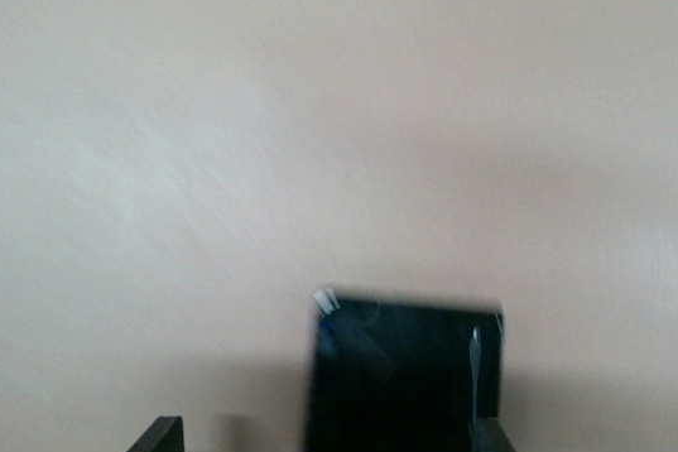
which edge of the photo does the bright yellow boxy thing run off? It's black, not yellow; bottom edge
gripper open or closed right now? Open, fingers well apart
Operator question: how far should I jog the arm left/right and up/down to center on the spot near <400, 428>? 0.023 m to the right and 0.004 m up in the tool frame.
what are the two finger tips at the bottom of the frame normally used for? They're used to grasp and hold objects.
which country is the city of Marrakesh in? Morocco
